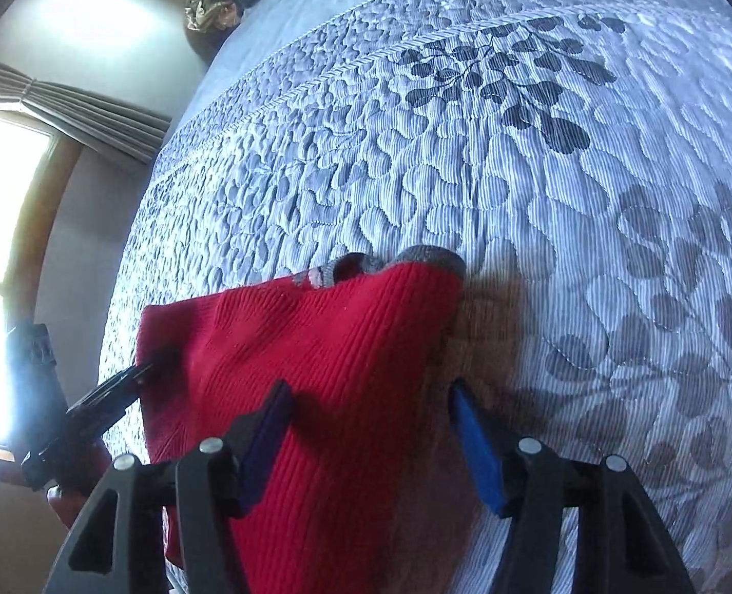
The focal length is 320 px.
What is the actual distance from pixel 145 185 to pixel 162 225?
2.824 ft

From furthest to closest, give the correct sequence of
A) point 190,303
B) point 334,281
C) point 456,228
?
point 190,303
point 334,281
point 456,228

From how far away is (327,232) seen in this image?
0.210m

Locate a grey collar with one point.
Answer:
[399, 260]

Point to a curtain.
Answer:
[87, 109]

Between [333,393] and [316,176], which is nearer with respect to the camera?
[333,393]

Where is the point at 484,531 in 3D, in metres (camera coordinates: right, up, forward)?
(0.051, -0.100, 0.101)

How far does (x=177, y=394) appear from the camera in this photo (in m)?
0.191

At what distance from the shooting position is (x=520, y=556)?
39 millimetres

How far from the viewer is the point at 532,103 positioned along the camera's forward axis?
0.447 ft

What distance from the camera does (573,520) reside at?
0.079 metres

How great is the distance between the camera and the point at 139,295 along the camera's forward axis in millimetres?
441

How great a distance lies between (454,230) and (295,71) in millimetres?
328

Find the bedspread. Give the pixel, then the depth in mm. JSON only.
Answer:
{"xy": [599, 202], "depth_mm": 107}

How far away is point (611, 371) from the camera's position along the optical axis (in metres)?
0.091

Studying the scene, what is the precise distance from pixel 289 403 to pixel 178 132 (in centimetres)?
79.3

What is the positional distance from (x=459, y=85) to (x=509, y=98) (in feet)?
0.147

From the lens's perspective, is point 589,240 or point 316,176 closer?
point 589,240

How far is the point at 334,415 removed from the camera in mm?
112

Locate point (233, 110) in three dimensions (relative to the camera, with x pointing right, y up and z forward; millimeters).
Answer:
(-206, 292, 399)
